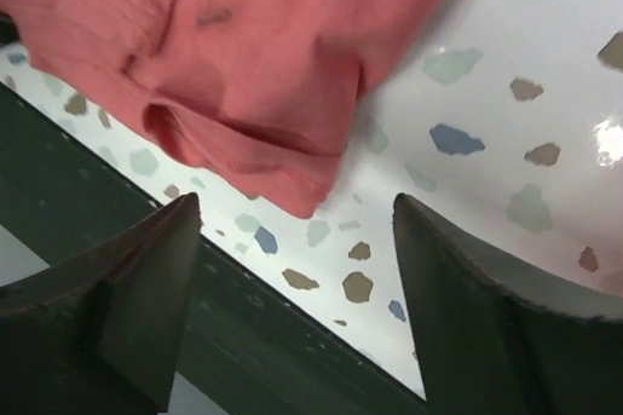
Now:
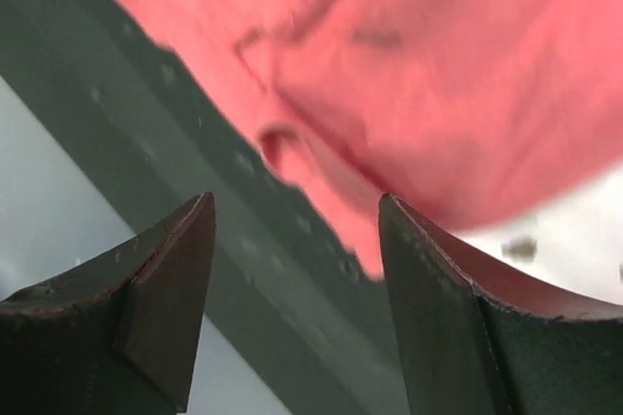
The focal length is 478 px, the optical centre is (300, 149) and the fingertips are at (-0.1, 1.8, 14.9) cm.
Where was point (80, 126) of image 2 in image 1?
[41, 231]
